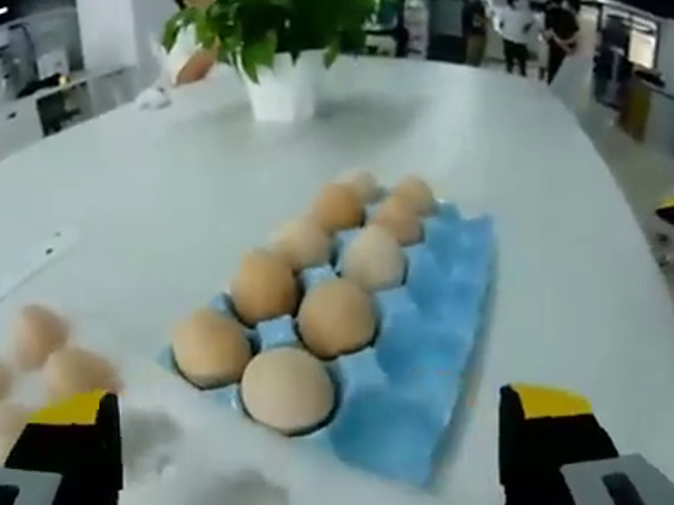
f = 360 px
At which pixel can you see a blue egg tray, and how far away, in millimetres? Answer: (428, 355), 185mm
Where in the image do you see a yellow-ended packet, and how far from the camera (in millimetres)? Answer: No yellow-ended packet in view, so I can't say.
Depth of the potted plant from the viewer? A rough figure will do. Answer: It's roughly 463mm from the lens.
